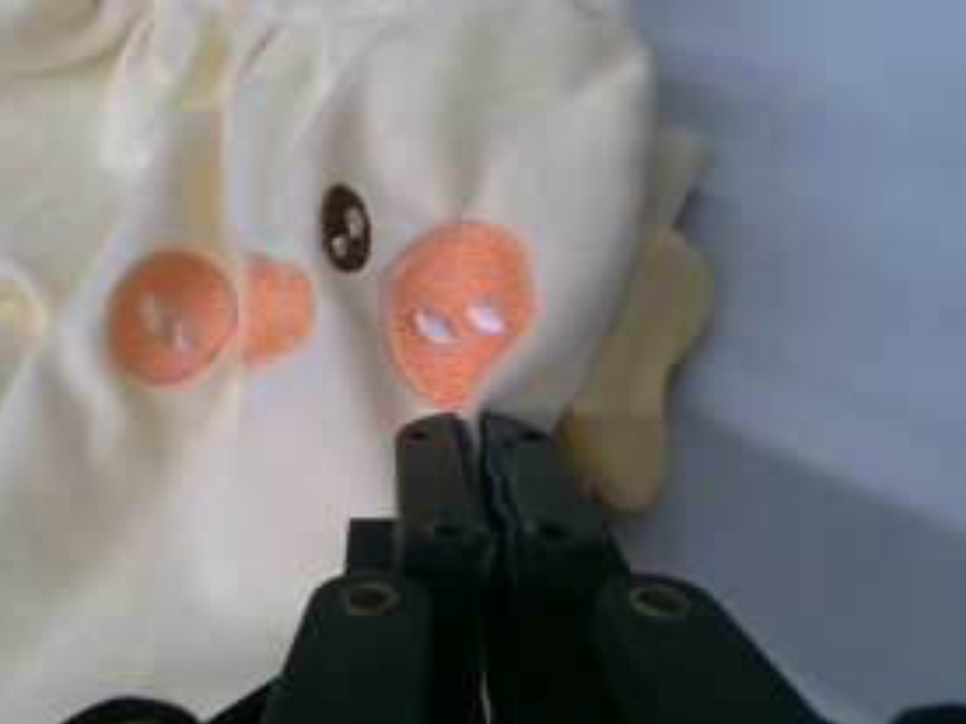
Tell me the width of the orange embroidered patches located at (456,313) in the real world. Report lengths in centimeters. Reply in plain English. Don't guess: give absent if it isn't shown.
The true width of the orange embroidered patches located at (456,313) is 2.9 cm.
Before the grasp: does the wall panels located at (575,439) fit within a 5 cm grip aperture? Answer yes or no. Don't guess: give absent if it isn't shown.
absent
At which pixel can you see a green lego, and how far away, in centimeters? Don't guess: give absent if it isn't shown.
absent
